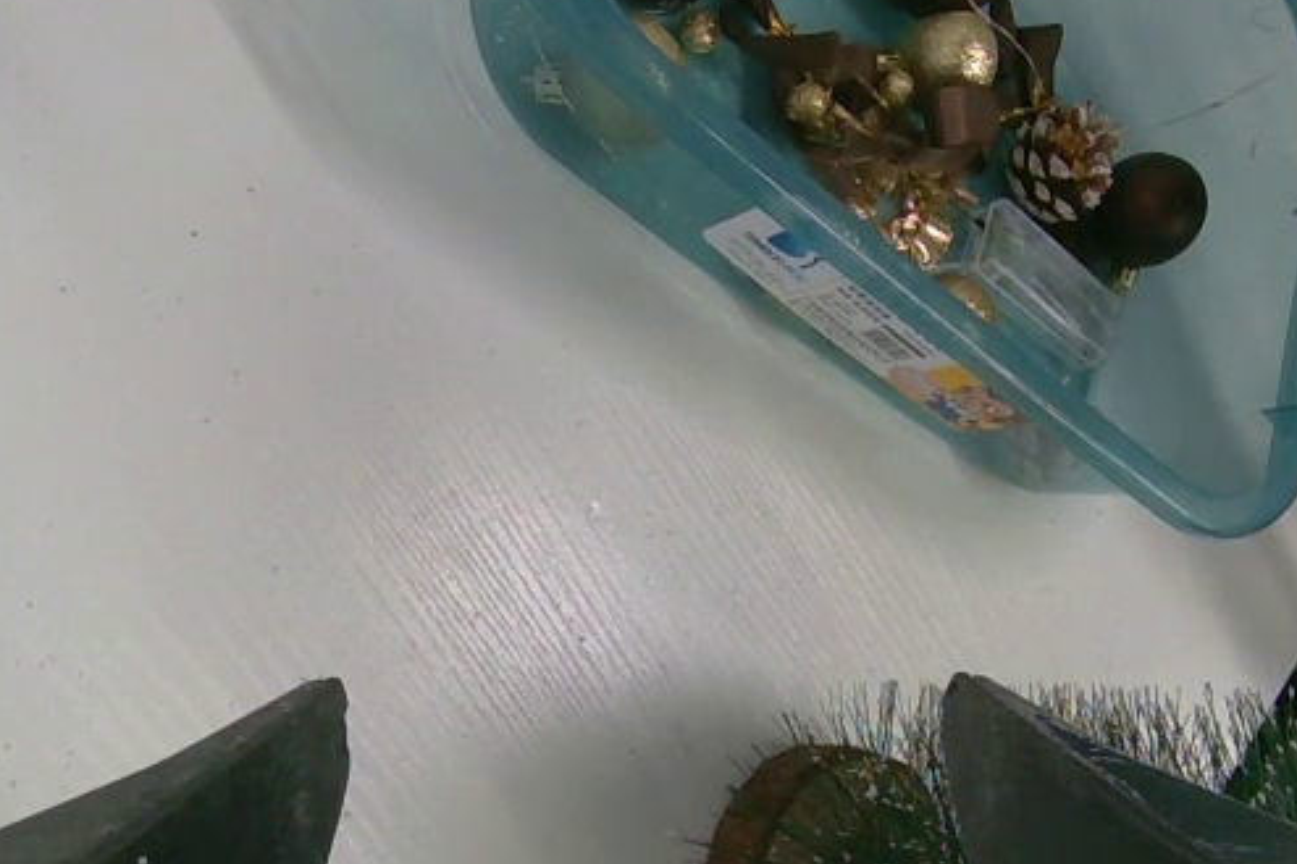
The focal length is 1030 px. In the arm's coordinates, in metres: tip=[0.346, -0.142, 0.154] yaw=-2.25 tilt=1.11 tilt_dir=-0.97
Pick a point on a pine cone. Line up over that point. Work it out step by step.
Pine cone: pixel (1062, 151)
Spot straight below the gripper: (381, 699)
Offset right in the picture ≈ 0.251 m
Offset up in the picture ≈ 0.214 m
Picture right, in the arm's axes = (cos(yaw), sin(yaw)) = (cos(-2.25), sin(-2.25)) = (-0.628, -0.778)
Picture up, in the arm's axes = (-sin(yaw), cos(yaw)) = (0.778, -0.628)
Move = offset right × picture right + offset up × picture up = 0.251 × (-0.628, -0.778) + 0.214 × (0.778, -0.628) = (0.009, -0.330) m
Goal = tip + move = (0.346, -0.142) + (0.009, -0.330) = (0.355, -0.472) m
Distance to move = √(0.009² + (-0.330)²) = 0.330 m
Already lined up (within 0.02 m)? 0.330 ≥ 0.02, so no
